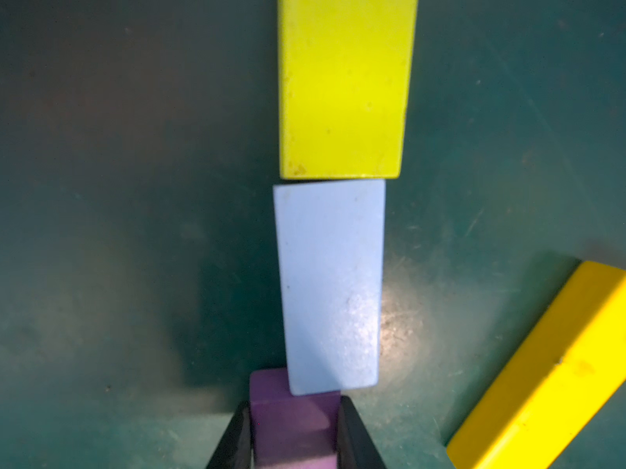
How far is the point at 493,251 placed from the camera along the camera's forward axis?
0.313 feet

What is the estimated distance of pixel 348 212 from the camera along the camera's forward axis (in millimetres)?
69

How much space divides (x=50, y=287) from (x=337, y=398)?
95mm

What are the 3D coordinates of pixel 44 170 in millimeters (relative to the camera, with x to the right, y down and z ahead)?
(-73, -16, 67)

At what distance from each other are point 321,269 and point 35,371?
0.332 feet

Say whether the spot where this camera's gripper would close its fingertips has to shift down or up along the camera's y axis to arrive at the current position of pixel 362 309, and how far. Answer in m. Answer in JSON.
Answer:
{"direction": "up", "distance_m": 0.035}

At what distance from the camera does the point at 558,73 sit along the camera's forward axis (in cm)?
8.4

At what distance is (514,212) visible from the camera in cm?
9.3

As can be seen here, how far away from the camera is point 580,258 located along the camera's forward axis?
0.10m

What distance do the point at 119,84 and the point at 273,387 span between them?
93 mm

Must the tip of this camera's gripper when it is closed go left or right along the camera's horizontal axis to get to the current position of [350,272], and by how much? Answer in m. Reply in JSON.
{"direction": "right", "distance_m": 0.017}

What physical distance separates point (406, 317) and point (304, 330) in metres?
0.04

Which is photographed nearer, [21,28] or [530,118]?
[21,28]

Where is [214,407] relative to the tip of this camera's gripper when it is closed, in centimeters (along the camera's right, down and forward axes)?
(-3.0, 0.5, 0.1)

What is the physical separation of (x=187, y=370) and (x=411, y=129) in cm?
10.4

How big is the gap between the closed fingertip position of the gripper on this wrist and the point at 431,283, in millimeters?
62

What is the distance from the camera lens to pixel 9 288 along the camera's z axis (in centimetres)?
7.2

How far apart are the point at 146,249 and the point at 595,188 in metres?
0.15

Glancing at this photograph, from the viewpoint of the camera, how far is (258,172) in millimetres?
77

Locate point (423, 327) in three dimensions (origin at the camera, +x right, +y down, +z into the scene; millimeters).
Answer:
(40, 32, 99)

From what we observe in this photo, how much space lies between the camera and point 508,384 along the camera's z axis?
0.10m

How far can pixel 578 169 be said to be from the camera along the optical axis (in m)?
0.09

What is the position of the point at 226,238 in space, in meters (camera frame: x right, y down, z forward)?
(-0.027, 0.001, 0.079)

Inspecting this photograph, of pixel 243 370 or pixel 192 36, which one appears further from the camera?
pixel 243 370
